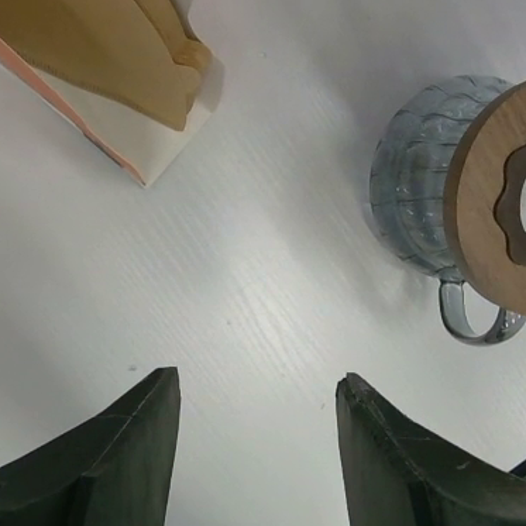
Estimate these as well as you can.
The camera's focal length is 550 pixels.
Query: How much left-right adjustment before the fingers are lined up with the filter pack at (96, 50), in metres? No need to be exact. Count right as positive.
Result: -0.07
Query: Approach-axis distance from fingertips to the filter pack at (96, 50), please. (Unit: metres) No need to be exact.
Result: 0.15
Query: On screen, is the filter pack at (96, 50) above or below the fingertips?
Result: above
